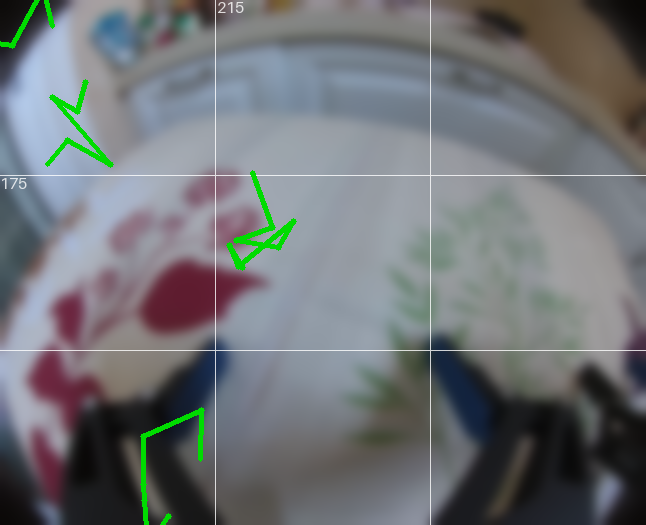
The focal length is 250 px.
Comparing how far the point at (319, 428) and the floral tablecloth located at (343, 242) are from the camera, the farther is the floral tablecloth located at (343, 242).
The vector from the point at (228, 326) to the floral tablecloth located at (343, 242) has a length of 8.2 cm.
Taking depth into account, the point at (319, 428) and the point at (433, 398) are 5.2 cm apart.
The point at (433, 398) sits 9.4 cm from the camera.
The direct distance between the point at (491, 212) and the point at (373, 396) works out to 17.3 cm.
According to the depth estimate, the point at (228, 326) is 11.7 cm from the camera.
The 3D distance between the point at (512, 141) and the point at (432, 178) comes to 48.2 cm.
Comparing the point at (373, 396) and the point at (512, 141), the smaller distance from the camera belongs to the point at (373, 396).
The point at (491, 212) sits 17.0 cm from the camera.
